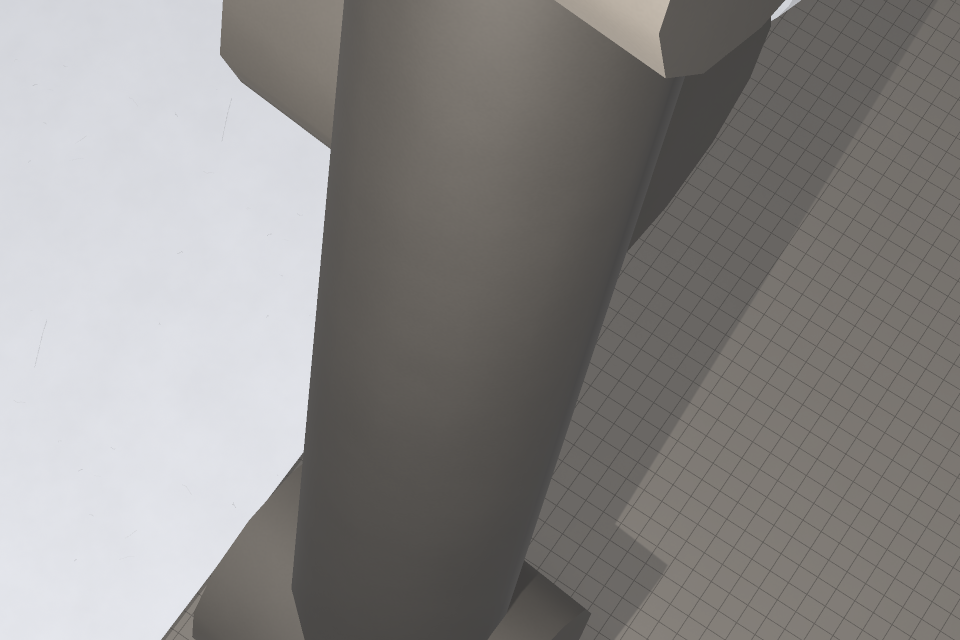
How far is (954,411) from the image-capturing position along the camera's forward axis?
876 millimetres

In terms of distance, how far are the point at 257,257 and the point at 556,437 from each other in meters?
1.384

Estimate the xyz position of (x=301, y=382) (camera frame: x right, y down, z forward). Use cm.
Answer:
(-16.1, 5.6, 183.4)

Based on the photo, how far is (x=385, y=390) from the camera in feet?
1.554

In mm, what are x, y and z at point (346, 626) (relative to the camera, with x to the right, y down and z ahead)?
(-39, 91, 601)

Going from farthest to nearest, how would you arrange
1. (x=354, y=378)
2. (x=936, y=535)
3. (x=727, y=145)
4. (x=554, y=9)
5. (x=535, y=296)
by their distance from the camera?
(x=727, y=145) > (x=936, y=535) > (x=354, y=378) > (x=535, y=296) > (x=554, y=9)

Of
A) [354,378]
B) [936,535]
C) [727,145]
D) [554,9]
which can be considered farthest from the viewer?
[727,145]

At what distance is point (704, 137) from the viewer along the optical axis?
50.9 centimetres

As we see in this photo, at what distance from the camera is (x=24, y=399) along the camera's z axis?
1826 mm

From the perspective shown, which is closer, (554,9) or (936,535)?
(554,9)

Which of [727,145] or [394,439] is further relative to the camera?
[727,145]

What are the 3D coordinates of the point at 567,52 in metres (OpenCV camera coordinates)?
(0.015, -0.047, 0.357)

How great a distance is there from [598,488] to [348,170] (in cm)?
45.7

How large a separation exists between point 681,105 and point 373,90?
103mm

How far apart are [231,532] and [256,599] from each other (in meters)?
1.148

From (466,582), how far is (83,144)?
143.0cm

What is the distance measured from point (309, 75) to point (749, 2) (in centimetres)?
15.8

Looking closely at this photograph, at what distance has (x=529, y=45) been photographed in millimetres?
354

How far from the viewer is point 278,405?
1.825 metres

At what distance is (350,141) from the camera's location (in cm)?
41.5

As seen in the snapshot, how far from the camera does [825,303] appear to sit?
0.895 m

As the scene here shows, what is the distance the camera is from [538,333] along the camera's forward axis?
44.6cm
